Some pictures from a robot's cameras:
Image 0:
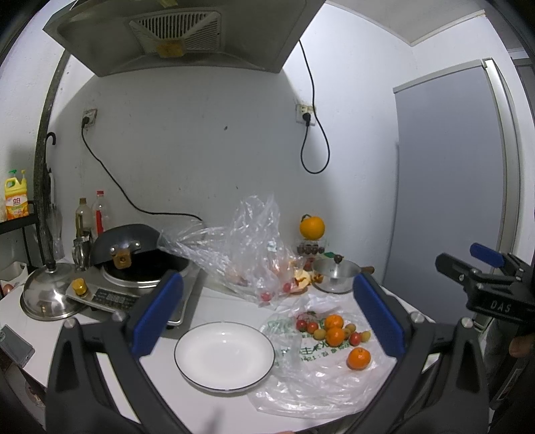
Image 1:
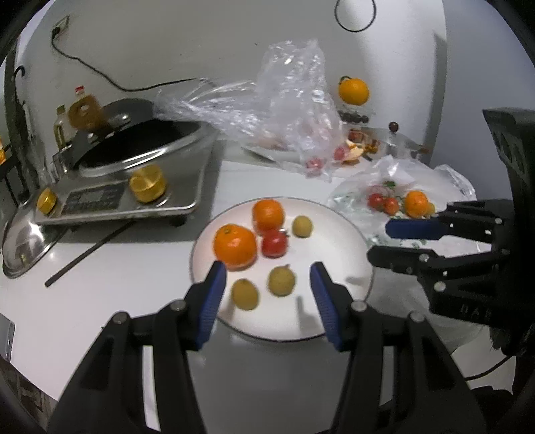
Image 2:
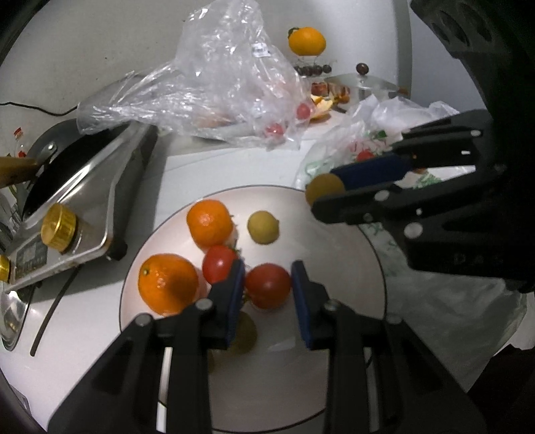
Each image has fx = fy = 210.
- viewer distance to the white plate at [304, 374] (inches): 3
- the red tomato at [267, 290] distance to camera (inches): 4
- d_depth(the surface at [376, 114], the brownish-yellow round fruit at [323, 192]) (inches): 2
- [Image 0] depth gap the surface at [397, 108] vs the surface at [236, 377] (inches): 15
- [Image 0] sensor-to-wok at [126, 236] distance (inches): 19
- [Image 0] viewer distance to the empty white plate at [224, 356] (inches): 12
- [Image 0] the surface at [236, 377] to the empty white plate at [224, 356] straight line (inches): 2
